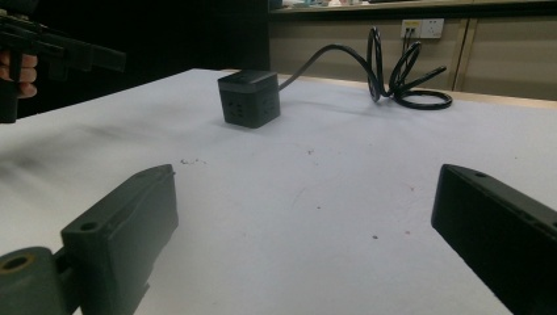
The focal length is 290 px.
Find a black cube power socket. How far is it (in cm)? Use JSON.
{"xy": [248, 88], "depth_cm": 33.0}
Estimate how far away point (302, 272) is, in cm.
16.8
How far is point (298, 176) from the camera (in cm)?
25.5
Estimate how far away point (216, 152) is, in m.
0.31
